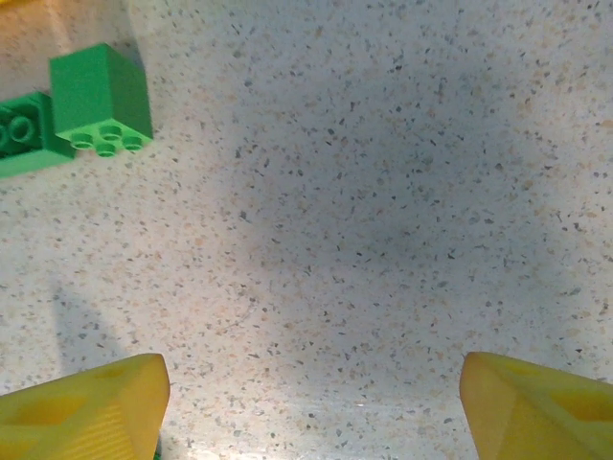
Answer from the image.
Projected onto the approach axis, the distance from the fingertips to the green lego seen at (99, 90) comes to 4.5 in.
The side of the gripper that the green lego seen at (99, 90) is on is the left.
